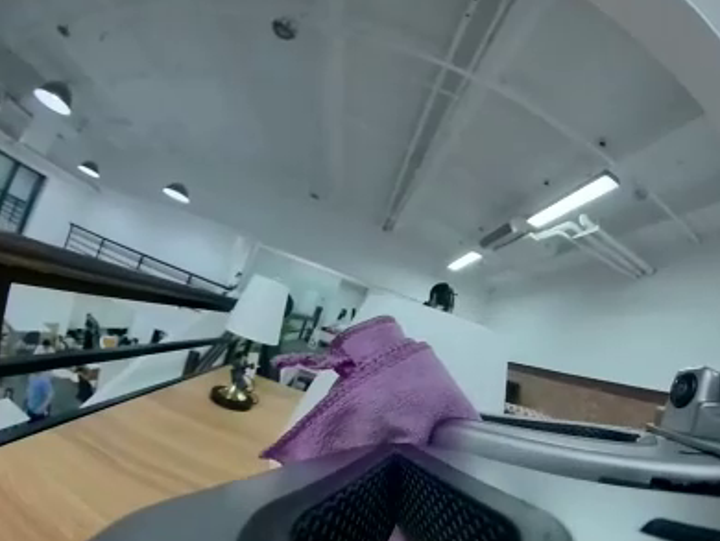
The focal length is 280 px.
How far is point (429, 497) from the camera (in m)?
0.082
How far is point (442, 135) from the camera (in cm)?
280.4
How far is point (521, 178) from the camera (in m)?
3.126
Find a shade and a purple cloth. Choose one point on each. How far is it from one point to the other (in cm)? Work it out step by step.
Shade: at (257, 318), depth ≈ 72.0 cm
Purple cloth: at (392, 392), depth ≈ 11.5 cm
Offset in the image plane ≈ 36.9 cm
Depth offset = 72.0 - 11.5 = 60.5 cm
Distance = √(offset in the image plane² + depth offset²) = √(36.9² + 60.5²) = 70.9 cm
